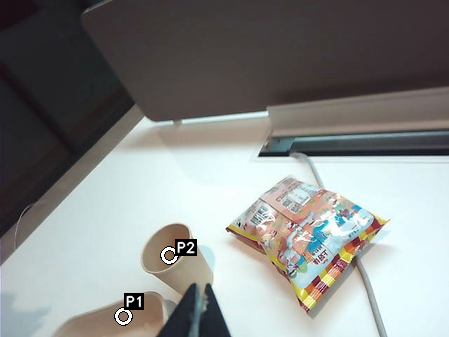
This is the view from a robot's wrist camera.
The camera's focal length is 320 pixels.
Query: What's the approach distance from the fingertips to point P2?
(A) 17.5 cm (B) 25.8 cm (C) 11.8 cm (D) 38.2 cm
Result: (B)
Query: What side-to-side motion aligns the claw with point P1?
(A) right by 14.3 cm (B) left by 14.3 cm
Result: (B)
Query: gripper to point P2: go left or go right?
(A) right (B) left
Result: (B)
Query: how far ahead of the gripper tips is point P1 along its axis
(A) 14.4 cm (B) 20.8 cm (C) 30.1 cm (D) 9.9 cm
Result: (B)
